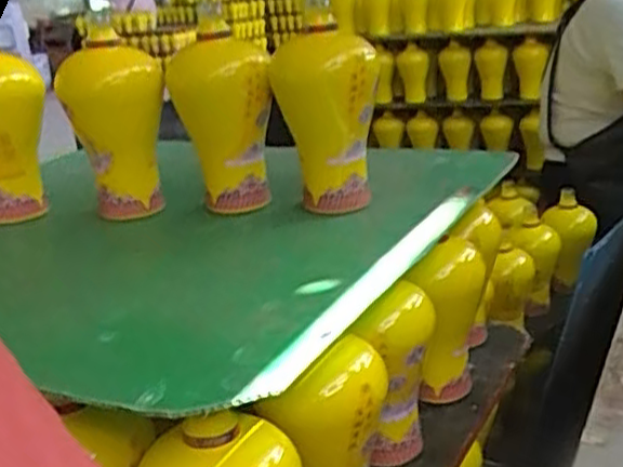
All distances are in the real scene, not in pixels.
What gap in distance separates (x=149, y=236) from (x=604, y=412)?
1.440ft

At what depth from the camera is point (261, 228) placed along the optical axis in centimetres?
72.9

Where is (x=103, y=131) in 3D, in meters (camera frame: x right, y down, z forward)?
(-0.200, -0.098, 0.749)

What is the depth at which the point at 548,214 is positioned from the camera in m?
1.362

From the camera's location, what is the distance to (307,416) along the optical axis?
58.9cm

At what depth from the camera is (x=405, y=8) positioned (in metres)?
1.691

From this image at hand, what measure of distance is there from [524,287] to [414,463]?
2.228ft

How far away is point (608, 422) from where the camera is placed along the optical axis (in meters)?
0.659

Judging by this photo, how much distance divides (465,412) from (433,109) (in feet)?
3.359

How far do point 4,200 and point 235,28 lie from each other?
0.302 meters

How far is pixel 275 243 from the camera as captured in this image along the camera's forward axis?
0.690 m

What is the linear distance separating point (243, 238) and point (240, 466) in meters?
0.267

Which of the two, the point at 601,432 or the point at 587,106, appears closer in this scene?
the point at 601,432

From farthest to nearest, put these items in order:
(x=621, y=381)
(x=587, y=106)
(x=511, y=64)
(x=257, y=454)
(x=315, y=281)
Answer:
(x=511, y=64), (x=587, y=106), (x=621, y=381), (x=315, y=281), (x=257, y=454)

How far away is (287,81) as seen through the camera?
0.706 meters

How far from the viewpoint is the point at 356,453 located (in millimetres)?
600

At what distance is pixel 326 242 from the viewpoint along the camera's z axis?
66.3 centimetres

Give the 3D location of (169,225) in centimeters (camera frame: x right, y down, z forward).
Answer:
(-14.0, -0.8, 76.9)

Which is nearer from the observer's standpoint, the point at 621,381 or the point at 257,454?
the point at 257,454

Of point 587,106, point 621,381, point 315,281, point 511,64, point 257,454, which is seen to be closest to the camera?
point 257,454

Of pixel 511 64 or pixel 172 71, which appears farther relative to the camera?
pixel 511 64

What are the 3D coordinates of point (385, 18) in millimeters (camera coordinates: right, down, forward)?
(168, -486, 1754)

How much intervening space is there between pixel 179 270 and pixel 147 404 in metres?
0.207
